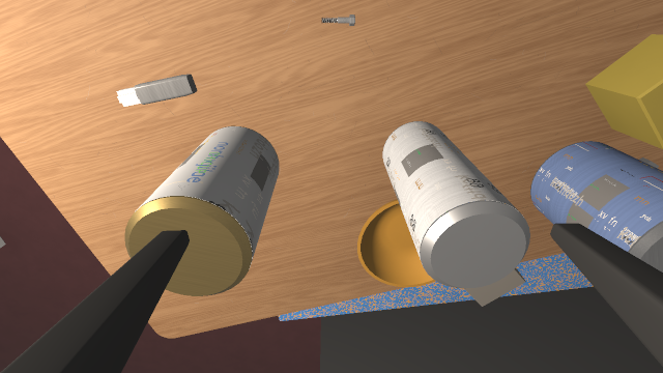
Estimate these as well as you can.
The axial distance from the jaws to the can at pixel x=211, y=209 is 2.6 in.
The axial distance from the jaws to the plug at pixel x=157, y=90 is 6.9 in.
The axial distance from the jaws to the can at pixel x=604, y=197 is 4.6 in.
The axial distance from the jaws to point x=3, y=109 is 7.3 in.
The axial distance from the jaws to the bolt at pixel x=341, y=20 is 7.1 in.
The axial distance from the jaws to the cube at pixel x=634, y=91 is 5.7 in.
